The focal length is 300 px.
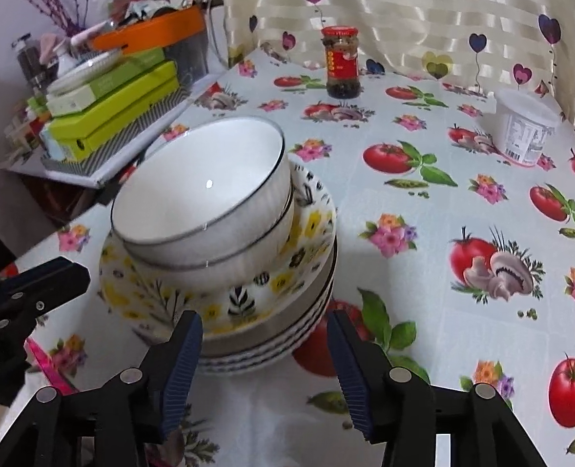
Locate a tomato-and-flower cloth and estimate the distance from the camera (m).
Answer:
(434, 250), 0.272 m

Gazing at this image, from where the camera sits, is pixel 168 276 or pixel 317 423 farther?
pixel 317 423

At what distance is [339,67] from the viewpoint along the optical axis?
1.549 ft

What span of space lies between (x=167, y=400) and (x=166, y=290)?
163 millimetres

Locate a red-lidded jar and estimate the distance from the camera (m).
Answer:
(342,63), 0.465 m

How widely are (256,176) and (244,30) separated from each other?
56.8 cm

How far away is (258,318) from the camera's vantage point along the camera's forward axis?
15.0 cm

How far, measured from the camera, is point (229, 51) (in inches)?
22.76

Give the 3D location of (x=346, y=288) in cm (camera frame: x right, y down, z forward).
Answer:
(5.2, 4.8, 25.6)

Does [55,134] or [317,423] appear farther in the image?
[55,134]

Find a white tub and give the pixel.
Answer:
(524, 132)

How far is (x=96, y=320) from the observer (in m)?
0.256

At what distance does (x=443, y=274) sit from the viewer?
253 millimetres

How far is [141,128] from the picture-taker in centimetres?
53.9

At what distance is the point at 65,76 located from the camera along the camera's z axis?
398 mm

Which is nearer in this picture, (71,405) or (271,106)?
(71,405)

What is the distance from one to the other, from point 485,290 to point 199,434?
27.4 cm

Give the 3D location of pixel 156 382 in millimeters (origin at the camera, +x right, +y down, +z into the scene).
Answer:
(-35, 41, 69)

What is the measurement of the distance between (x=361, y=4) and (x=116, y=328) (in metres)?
0.691

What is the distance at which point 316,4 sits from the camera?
1.652 ft
